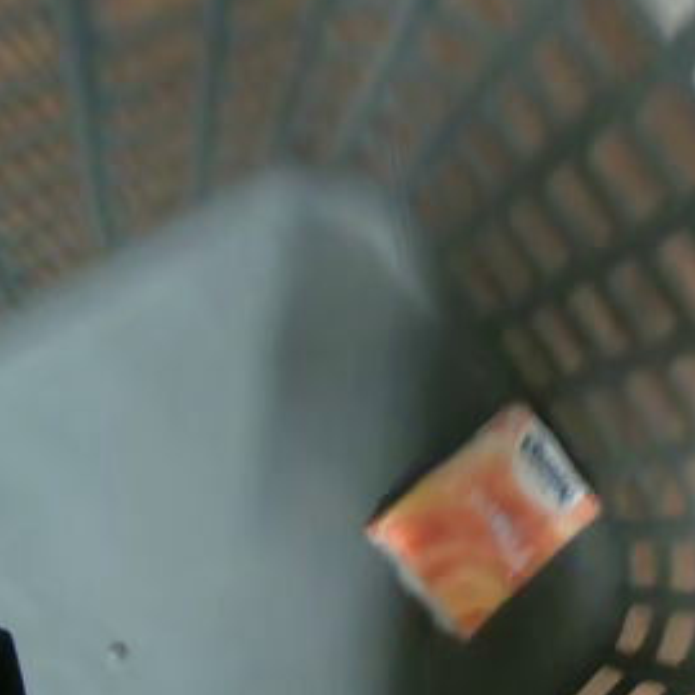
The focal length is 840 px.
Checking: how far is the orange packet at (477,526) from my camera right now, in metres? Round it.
roughly 0.30 metres
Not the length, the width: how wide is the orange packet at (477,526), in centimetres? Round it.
roughly 5 centimetres
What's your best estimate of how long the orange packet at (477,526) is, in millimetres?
roughly 78 millimetres
